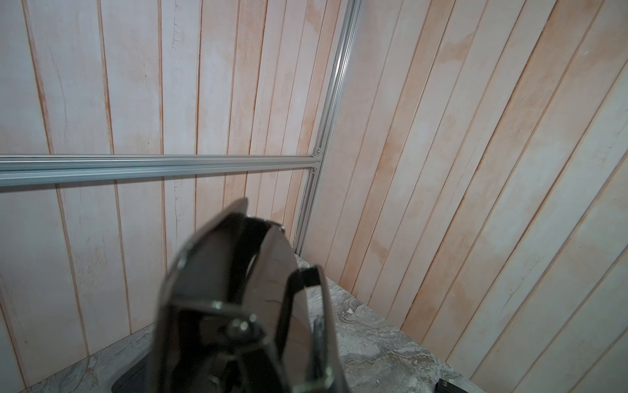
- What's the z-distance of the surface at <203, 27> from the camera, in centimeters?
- 39.3 cm.
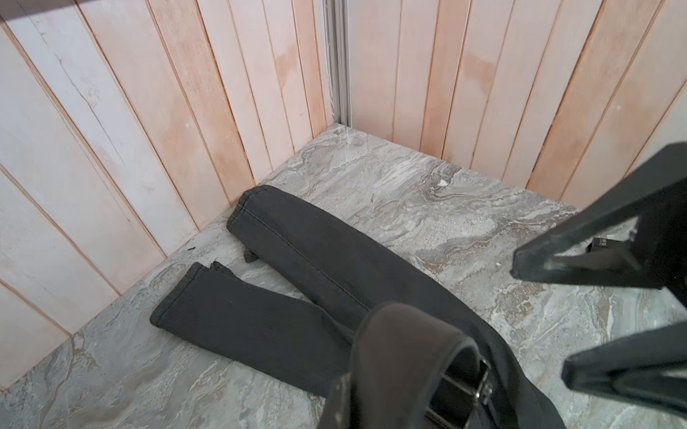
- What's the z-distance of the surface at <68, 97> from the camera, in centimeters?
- 36.4 cm.
